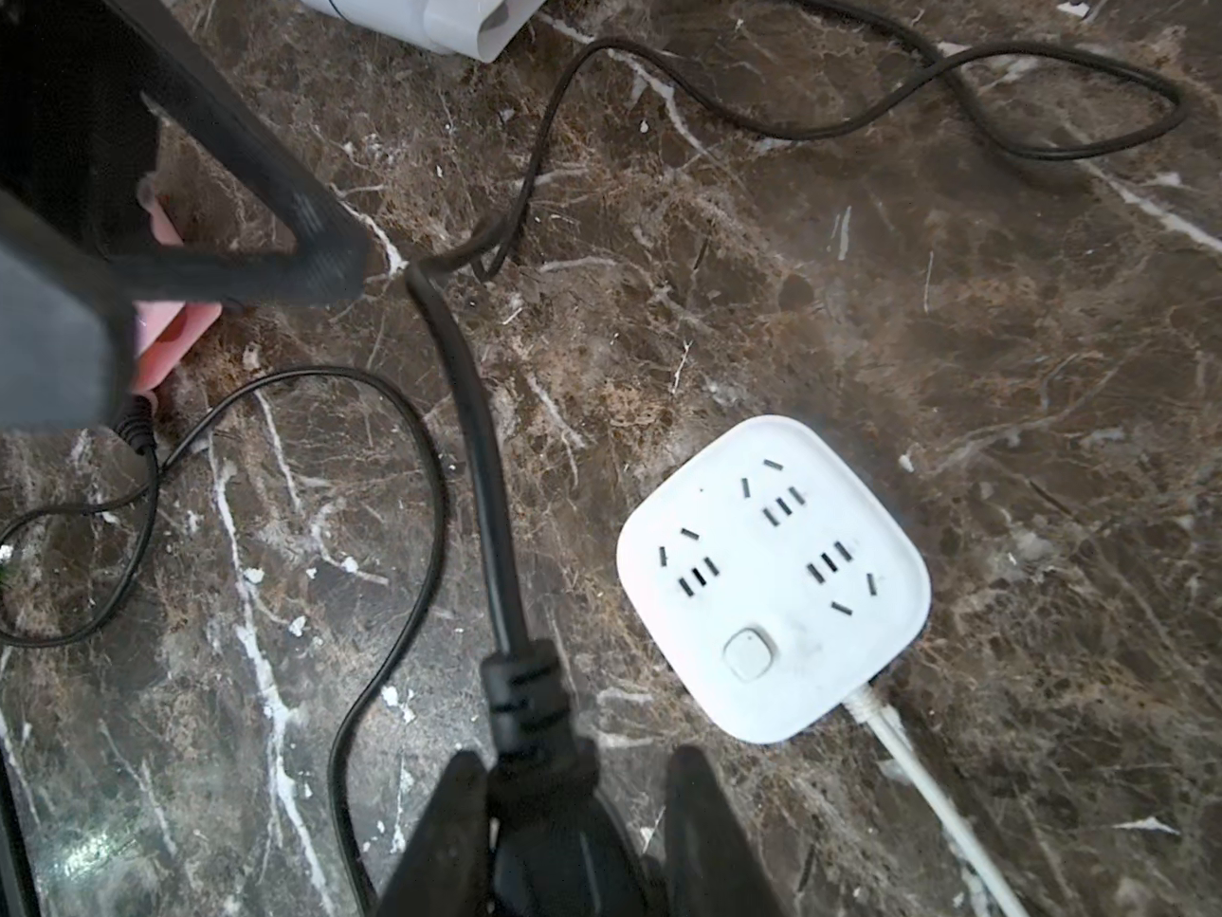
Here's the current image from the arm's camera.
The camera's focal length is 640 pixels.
* **the white socket block at pixel column 772, row 573 grasp width:** 9.7 cm
* **the white socket block at pixel column 772, row 573 camera distance:** 24.3 cm
